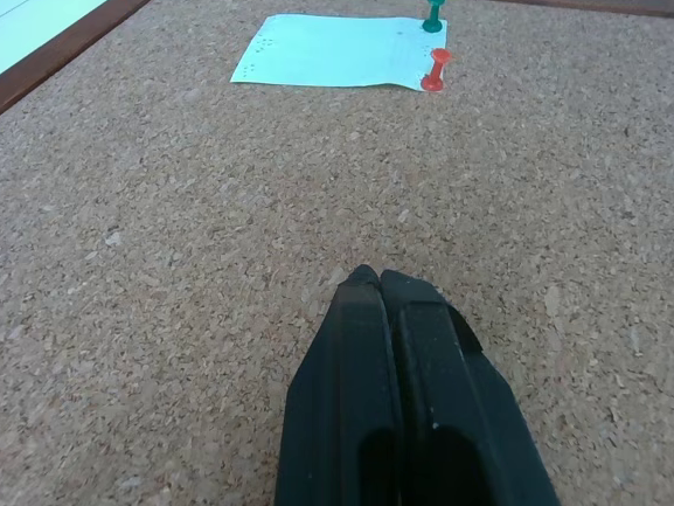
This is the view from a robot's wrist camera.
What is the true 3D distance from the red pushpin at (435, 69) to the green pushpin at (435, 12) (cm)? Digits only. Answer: 4
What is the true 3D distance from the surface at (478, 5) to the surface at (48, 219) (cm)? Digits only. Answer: 18
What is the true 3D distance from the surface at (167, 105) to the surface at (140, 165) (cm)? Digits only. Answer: 3
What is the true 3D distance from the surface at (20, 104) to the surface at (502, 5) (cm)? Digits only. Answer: 19
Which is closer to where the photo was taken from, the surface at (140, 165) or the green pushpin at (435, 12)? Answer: surface at (140, 165)
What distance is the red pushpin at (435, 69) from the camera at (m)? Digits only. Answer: 0.15
